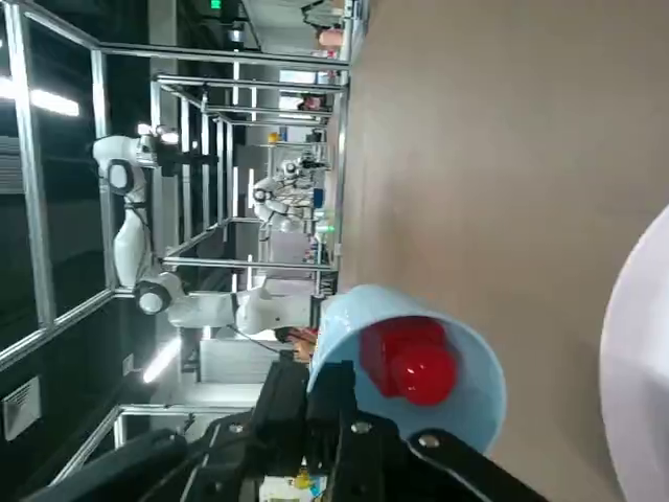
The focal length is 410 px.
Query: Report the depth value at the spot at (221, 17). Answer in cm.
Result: Roughly 503.3 cm
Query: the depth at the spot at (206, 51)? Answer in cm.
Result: Roughly 192.4 cm
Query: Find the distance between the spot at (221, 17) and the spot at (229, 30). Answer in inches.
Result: Roughly 9.9 in
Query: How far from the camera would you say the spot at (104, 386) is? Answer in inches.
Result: Roughly 152.0 in
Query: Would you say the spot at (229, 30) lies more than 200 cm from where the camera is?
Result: Yes
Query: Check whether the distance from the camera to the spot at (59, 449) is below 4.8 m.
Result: Yes
